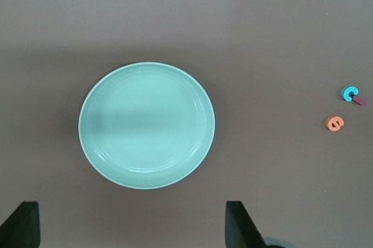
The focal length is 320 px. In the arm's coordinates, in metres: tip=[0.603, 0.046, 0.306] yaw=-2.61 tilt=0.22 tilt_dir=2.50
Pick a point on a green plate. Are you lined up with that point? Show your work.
Green plate: at (147, 126)
Going straight down, the gripper lands at: (126, 72)
Offset right in the picture ≈ 0.026 m
Offset up in the picture ≈ -0.084 m
Picture right, in the arm's axes = (cos(yaw), sin(yaw)) = (cos(-2.61), sin(-2.61)) = (-0.862, -0.507)
Picture up, in the arm's axes = (-sin(yaw), cos(yaw)) = (0.507, -0.862)
Move = offset right × picture right + offset up × picture up = 0.026 × (-0.862, -0.507) + (-0.084) × (0.507, -0.862) = (-0.065, 0.059) m
New position = tip + move = (0.603, 0.046) + (-0.065, 0.059) = (0.538, 0.105) m
Length of the move = √((-0.065)² + 0.059²) = 0.088 m
Lined up (within 0.02 m)? 0.088 ≥ 0.02, so no
